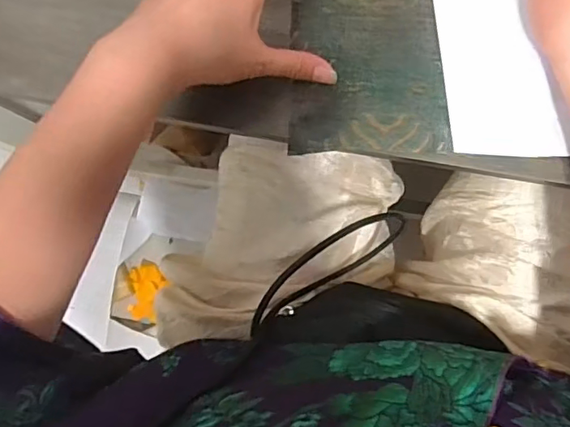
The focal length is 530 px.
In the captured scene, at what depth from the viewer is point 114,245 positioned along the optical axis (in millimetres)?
1137

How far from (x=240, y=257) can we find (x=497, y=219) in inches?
9.21

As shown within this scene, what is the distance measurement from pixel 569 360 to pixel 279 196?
0.969ft

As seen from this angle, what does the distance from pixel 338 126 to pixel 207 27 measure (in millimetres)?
115

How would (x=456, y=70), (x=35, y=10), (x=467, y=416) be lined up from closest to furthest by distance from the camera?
1. (x=467, y=416)
2. (x=456, y=70)
3. (x=35, y=10)

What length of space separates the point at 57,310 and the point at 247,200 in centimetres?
18.4

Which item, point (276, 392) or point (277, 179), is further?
point (277, 179)

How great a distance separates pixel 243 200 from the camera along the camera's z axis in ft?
1.602

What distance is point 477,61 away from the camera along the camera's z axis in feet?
1.266

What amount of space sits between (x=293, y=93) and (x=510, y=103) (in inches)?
6.42

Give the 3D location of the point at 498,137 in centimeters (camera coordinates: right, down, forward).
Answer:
(16.1, -5.7, 38.0)

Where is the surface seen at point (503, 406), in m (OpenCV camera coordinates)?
(0.112, 0.099, 0.253)

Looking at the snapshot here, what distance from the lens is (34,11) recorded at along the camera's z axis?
0.435 meters

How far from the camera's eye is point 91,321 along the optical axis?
1.130m

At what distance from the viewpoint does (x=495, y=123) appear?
38.2 centimetres

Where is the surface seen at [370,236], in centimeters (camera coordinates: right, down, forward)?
(8.6, 2.4, 51.2)

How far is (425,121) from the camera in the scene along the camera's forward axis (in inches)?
15.27

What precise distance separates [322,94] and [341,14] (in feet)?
0.210

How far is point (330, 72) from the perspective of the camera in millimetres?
395

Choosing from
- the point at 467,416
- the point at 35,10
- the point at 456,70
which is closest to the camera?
the point at 467,416

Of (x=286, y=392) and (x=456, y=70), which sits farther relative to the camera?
(x=456, y=70)

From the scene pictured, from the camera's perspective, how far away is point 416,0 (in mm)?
399
